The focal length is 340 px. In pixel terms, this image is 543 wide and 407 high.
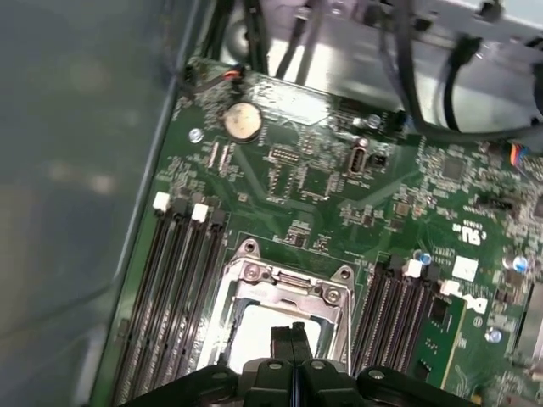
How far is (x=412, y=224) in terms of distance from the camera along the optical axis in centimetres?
19.1

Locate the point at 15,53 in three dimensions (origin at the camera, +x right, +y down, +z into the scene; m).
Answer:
(-0.061, -0.037, 0.080)

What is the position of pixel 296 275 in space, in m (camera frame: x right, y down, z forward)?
(0.015, 0.037, 0.185)

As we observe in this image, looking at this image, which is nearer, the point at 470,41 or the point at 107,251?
the point at 107,251

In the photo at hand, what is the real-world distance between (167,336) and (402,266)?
0.134 meters

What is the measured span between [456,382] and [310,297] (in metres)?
0.100

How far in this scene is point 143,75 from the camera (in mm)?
149

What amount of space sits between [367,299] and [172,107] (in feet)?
0.505

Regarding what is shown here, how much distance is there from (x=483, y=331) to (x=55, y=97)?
0.233 m

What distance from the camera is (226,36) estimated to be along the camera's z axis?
0.679 ft

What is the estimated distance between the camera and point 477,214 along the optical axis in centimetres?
19.2

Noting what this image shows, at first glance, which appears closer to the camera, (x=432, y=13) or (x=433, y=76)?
(x=432, y=13)

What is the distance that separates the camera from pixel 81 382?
0.181 metres

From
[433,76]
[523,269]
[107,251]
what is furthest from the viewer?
[433,76]

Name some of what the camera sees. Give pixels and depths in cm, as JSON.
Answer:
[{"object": "green circuit board", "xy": [408, 182], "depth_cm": 19.2}]

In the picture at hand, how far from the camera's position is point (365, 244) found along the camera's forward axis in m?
0.191

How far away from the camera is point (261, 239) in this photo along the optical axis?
0.190 m

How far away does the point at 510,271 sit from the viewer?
0.192m
